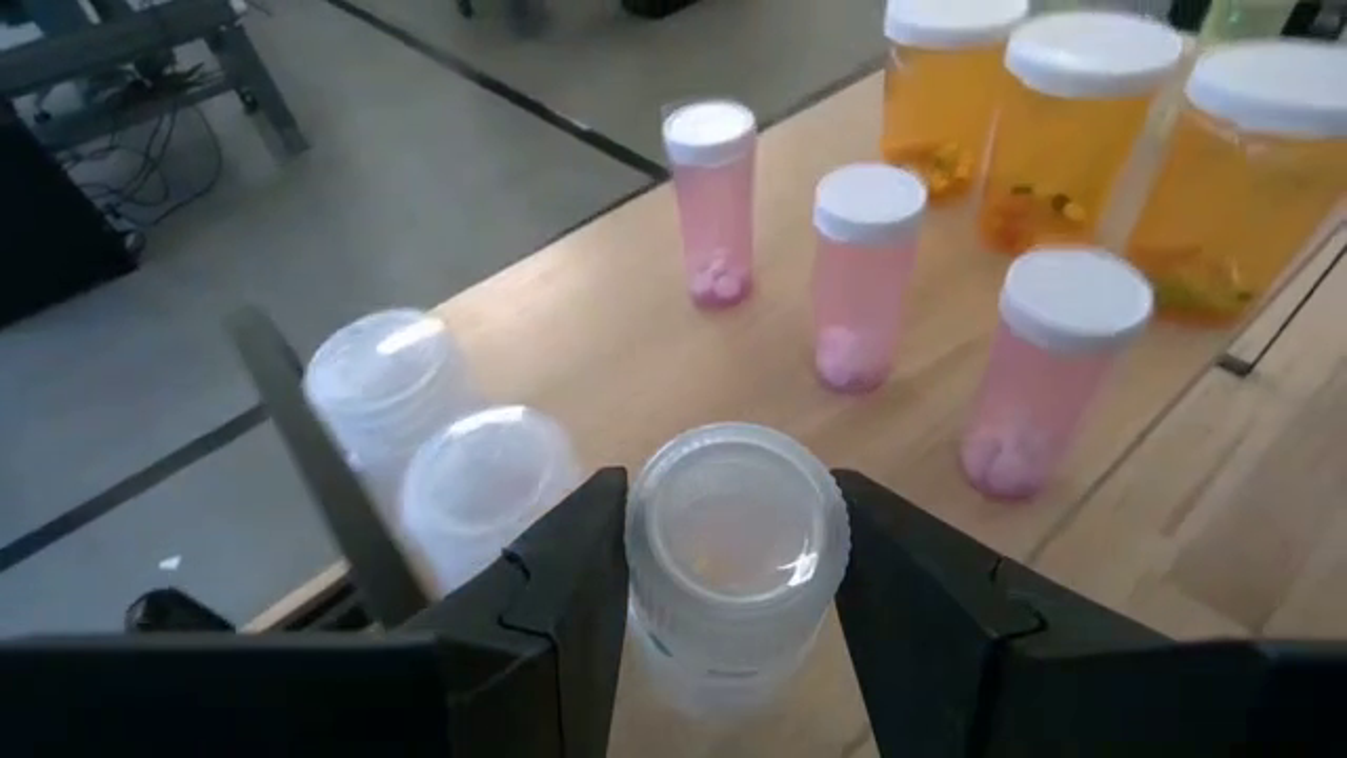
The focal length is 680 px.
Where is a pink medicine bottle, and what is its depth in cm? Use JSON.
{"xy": [708, 127], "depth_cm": 19.9}
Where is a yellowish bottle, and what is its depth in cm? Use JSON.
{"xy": [948, 34], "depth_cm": 21.8}
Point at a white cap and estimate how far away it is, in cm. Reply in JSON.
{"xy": [1087, 53], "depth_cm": 19.6}
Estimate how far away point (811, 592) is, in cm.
9.7
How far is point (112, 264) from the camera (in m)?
2.056
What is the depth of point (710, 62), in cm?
255.4
